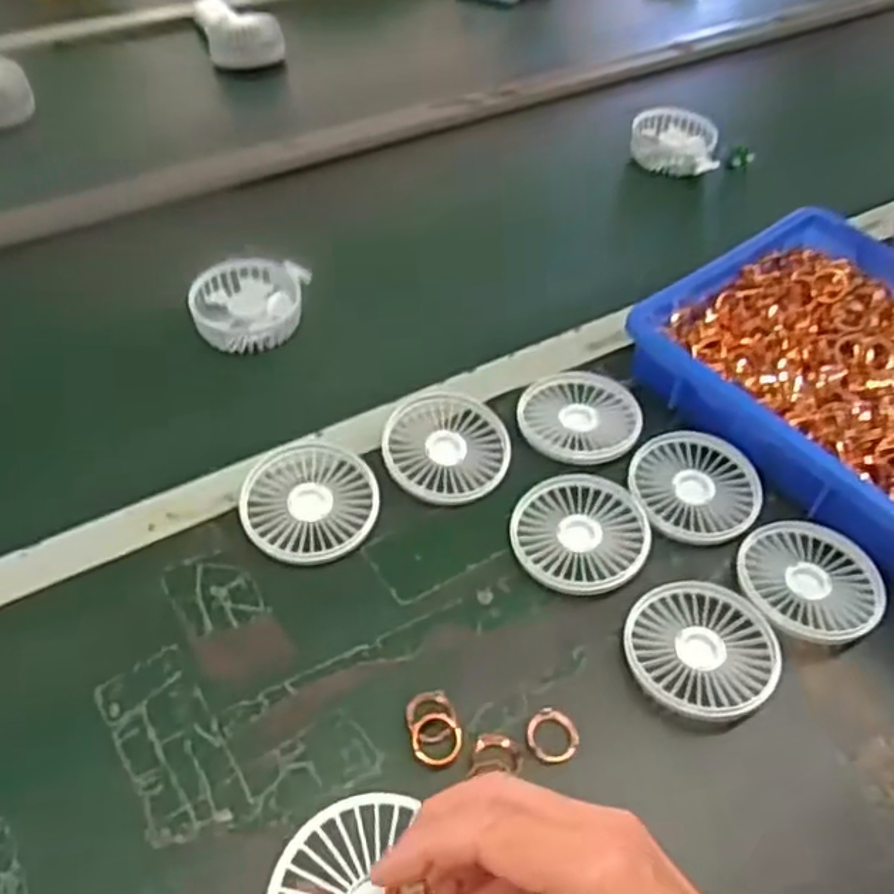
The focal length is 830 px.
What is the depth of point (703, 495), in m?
0.569
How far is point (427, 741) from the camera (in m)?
0.455
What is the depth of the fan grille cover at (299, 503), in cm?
55.5
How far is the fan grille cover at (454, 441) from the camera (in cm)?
58.6
